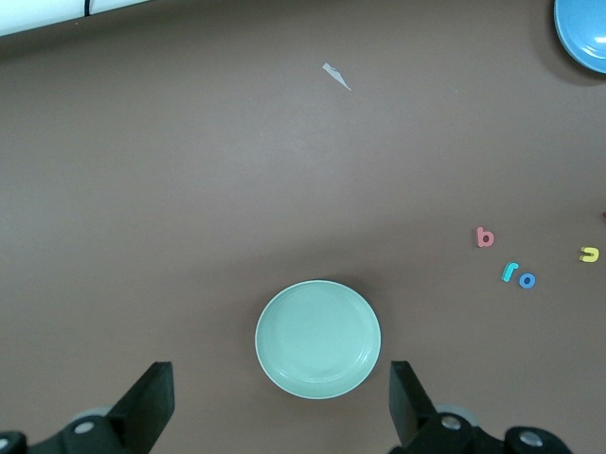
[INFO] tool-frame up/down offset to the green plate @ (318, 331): 138 mm down
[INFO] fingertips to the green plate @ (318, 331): 442 mm
